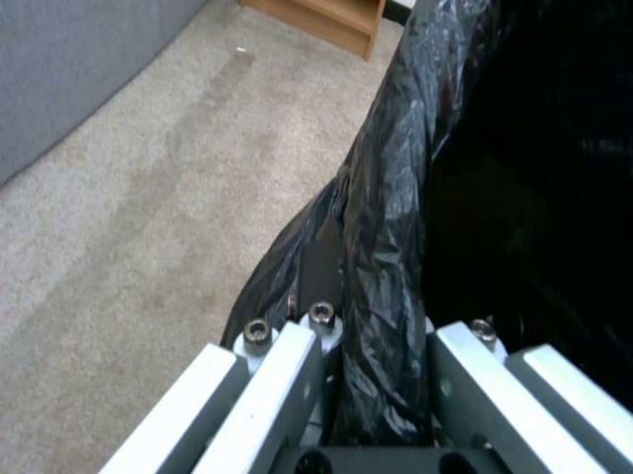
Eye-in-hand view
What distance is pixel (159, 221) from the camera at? About 18.6in.
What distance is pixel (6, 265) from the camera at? About 15.2in.
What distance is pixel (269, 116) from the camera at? About 26.3in.
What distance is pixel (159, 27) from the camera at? About 26.0in.
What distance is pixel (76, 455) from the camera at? About 12.3in.
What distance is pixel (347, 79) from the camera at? About 32.9in.
